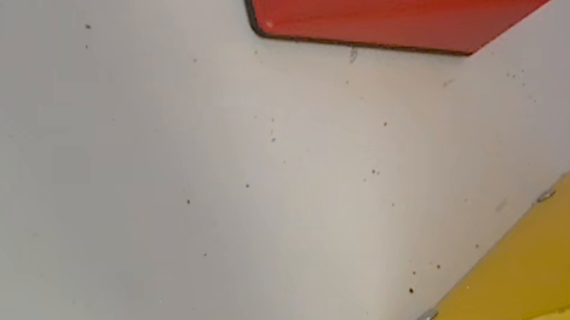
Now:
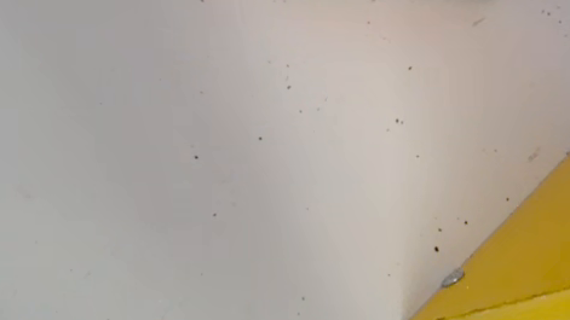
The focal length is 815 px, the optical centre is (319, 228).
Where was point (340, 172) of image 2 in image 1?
[320, 218]
